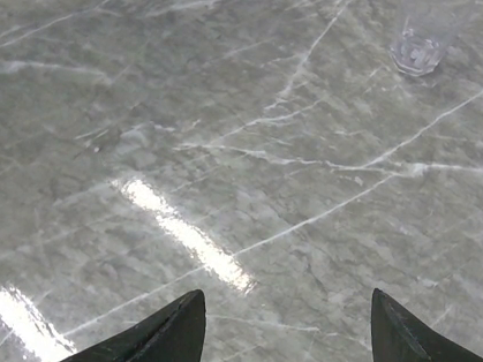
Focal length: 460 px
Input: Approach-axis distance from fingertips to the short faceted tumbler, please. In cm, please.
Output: 40.9 cm.
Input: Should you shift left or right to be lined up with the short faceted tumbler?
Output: Right.
